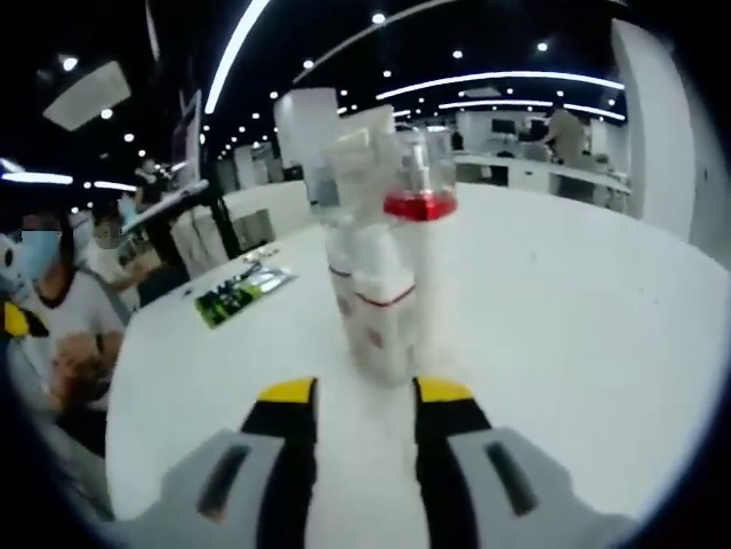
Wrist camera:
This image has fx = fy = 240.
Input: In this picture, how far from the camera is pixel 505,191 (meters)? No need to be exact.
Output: 0.69 m
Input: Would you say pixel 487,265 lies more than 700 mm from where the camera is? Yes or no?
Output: no
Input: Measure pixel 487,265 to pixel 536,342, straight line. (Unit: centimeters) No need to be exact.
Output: 15 cm
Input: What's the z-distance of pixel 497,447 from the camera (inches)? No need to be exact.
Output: 2 in
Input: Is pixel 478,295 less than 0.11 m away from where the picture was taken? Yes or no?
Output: no
